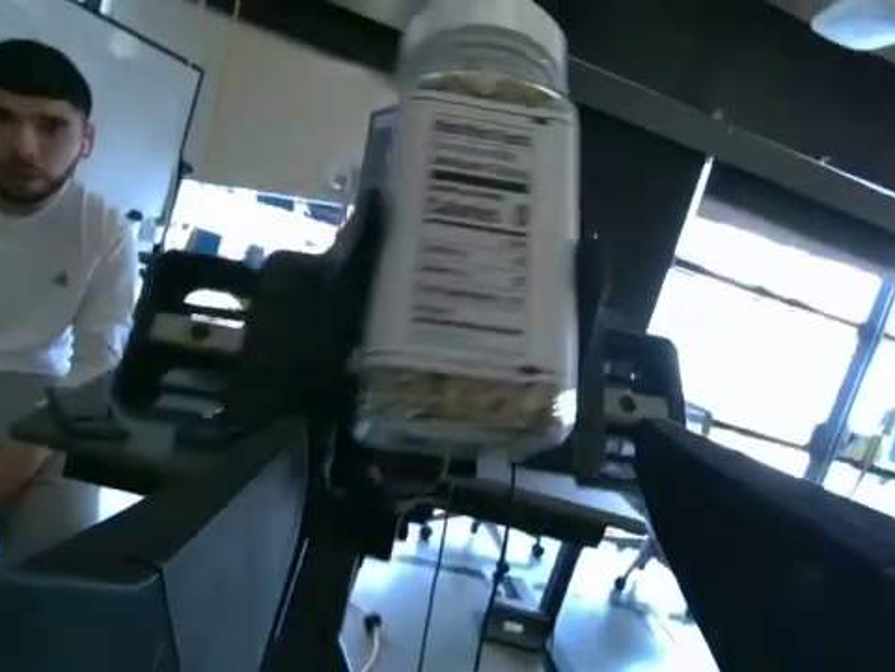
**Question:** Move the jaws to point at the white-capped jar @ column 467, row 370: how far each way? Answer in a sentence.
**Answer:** To line the gripper up with the white-capped jar @ column 467, row 370, it should move 0.1 cm to the left and 0.8 cm up.

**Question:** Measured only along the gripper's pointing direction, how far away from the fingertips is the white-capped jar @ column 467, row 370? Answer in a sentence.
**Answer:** The axial distance from the jaws to the white-capped jar @ column 467, row 370 is 1.2 cm.

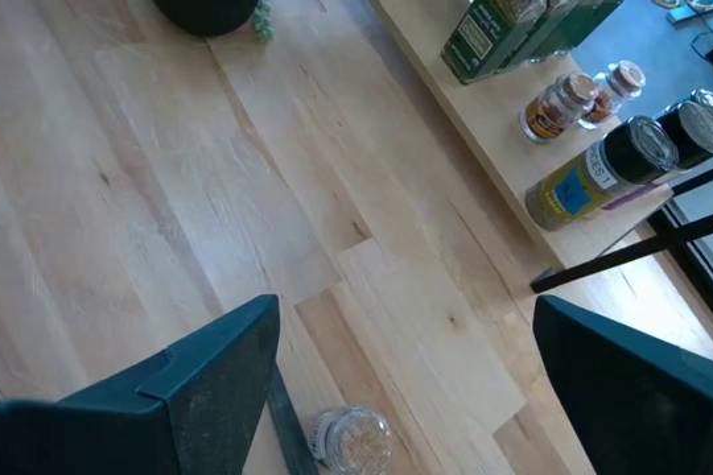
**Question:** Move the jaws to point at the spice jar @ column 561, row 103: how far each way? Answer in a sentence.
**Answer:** To line the gripper up with the spice jar @ column 561, row 103, it should move 15.5 cm to the right and 3.6 cm up.

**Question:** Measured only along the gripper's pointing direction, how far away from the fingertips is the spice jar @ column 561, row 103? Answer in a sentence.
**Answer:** The axial distance from the jaws to the spice jar @ column 561, row 103 is 28.6 cm.

